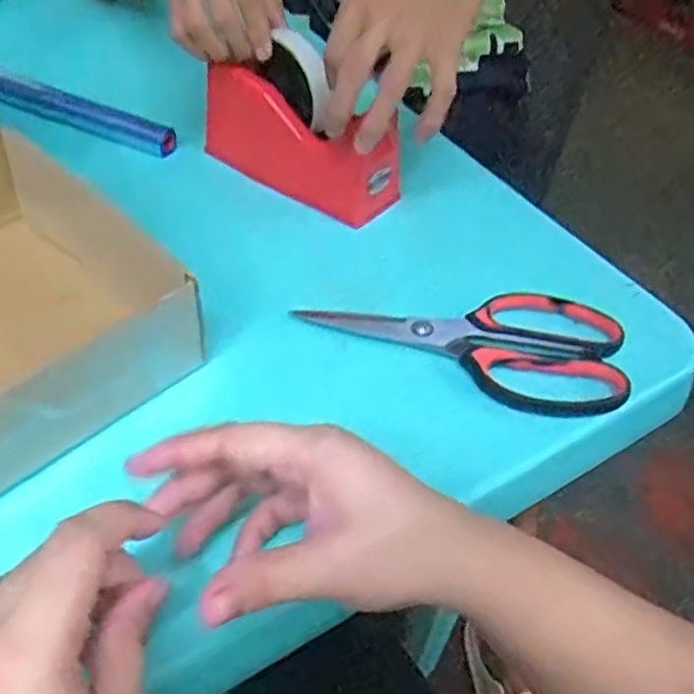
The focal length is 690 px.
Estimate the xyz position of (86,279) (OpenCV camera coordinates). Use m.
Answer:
(-0.176, -0.046, 0.470)

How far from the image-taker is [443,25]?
438 mm

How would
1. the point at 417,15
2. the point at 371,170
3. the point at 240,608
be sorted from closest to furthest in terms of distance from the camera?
the point at 240,608
the point at 417,15
the point at 371,170

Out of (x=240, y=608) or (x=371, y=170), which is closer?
(x=240, y=608)

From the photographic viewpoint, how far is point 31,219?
0.493 metres

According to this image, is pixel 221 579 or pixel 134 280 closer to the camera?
pixel 221 579

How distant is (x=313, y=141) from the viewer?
0.513m

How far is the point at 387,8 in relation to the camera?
0.433 metres

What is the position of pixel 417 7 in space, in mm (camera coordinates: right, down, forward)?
(44, -212, 433)

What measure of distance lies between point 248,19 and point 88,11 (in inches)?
15.17

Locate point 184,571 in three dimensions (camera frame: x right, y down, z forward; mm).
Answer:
(-73, 101, 312)

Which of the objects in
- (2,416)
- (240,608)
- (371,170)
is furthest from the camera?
(371,170)

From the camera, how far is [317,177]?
523mm

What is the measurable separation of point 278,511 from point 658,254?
583 mm

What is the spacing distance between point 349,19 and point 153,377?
0.255 m

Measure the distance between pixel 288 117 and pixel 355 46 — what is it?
0.306ft

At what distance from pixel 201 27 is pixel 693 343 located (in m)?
0.403

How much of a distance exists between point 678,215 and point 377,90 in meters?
0.405

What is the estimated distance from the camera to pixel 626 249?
0.793m

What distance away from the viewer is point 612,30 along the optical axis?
69.7 centimetres

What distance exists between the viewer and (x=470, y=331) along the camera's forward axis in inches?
17.47

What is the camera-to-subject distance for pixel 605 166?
2.535 feet
